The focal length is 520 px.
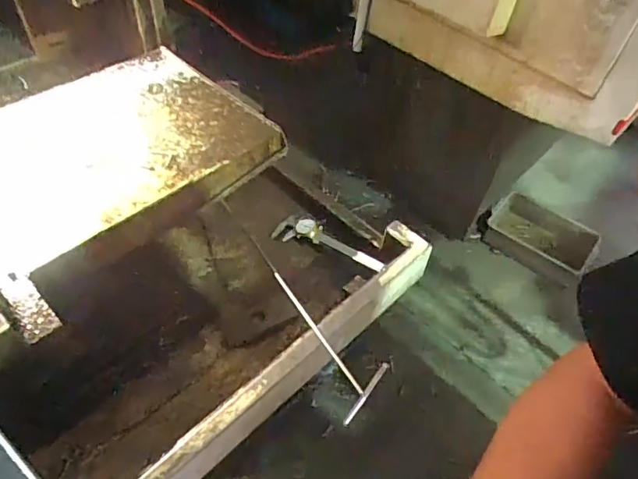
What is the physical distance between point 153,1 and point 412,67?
0.737m

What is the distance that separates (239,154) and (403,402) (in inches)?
38.20

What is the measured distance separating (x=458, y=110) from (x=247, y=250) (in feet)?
3.232

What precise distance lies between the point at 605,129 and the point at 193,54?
1.547 m

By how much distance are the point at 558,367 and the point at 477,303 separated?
4.426ft

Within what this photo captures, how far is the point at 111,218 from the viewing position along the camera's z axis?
2.222 ft

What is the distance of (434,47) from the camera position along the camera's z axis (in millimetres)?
1260

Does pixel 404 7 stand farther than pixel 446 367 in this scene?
No

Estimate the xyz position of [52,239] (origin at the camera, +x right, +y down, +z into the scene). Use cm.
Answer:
(-33.2, 0.0, 65.4)

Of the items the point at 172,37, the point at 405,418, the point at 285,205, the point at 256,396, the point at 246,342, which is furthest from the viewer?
the point at 172,37

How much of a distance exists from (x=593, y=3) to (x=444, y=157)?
37.95 inches

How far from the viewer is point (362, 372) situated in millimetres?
1485

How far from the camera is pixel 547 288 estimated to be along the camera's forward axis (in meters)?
1.700

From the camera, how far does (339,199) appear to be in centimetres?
196.5

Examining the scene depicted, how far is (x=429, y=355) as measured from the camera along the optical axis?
158.1 centimetres

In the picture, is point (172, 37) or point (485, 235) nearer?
point (485, 235)

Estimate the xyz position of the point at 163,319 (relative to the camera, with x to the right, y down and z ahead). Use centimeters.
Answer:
(-24.9, 12.8, 83.9)

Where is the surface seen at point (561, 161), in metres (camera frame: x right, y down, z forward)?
(0.911, -0.295, 1.974)

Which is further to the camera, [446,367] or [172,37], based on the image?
[172,37]

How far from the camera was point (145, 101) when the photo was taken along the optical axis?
82.2cm

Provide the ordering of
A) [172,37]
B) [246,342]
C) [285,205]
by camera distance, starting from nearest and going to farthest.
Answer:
[246,342]
[285,205]
[172,37]

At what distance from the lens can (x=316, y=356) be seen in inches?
27.49

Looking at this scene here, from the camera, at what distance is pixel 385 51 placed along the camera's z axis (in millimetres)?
1451
